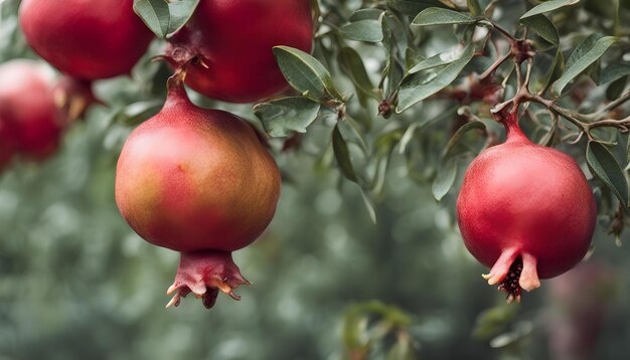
Input: The red pomegranate at 196,190 is how far from the camera, in centimeters? Format: JSON
Output: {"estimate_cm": 68.4}
Input: What's the grasp width for the pomegranate calyx at 205,277, in centimeters? Format: JSON
Output: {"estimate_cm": 3.6}
Input: how big is the green leaf at 392,54 lengthwise
Measure in centimeters. Format: JSON
Output: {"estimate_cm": 4.3}
Input: Give your best guess for how wide the red pomegranate at 196,190 is. Measure in centimeters. Format: JSON
Output: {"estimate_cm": 8.0}
Input: How far back from the lens is the green leaf at 392,54, in centimeters? Format: JSON
Output: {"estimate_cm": 73.9}
Input: From end to end, how long is the narrow pointed leaf at 431,82, in centimeters? Format: JSON
Output: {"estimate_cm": 4.8}
